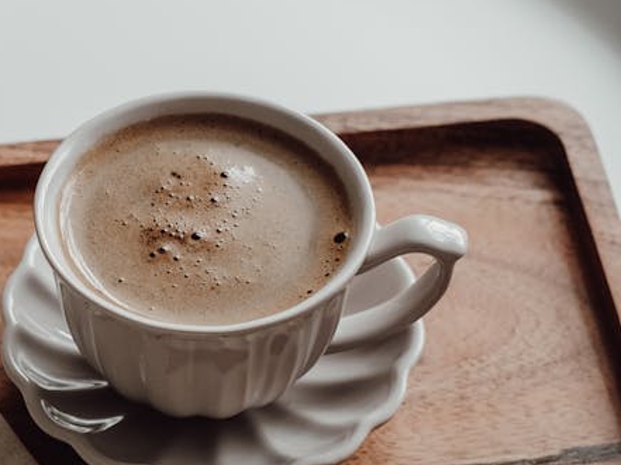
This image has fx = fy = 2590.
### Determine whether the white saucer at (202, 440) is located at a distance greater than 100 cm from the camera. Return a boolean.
false

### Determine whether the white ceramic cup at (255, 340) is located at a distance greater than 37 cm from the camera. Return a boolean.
true

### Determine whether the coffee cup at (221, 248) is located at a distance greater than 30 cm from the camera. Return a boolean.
true

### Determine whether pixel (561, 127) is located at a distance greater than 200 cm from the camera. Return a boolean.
false

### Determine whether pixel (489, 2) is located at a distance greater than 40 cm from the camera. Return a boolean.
true

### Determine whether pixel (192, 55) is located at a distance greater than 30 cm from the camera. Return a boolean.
true

